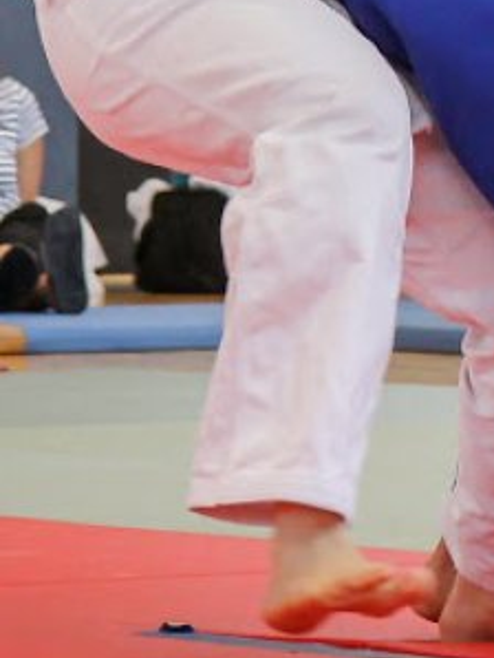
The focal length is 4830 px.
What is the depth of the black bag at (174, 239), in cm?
1451.3
